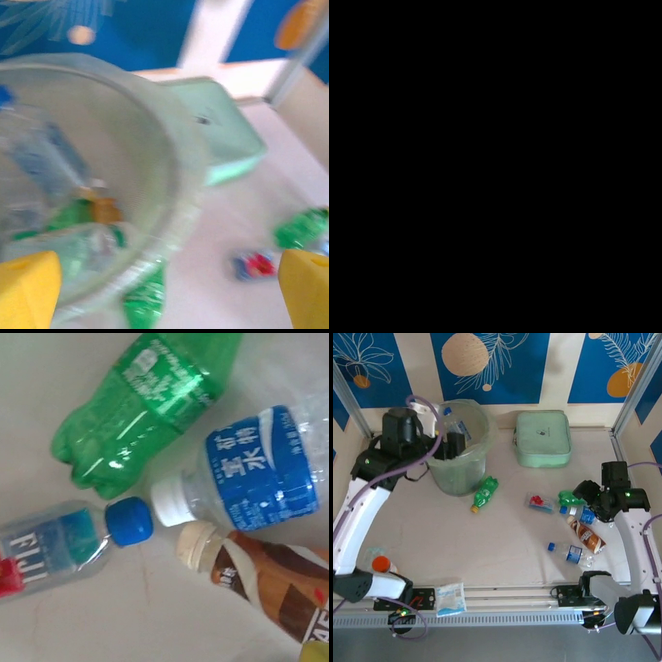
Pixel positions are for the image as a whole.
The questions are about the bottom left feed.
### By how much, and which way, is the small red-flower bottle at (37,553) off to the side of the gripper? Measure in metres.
left 0.070 m

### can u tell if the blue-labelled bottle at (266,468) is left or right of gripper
right

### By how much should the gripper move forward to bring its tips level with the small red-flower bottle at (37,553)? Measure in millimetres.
about 151 mm

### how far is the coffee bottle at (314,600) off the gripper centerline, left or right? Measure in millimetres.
right 90 mm

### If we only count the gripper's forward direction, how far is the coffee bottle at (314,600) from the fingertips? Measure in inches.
about 3.6 in

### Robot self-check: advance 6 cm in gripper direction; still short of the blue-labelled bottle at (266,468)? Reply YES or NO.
YES

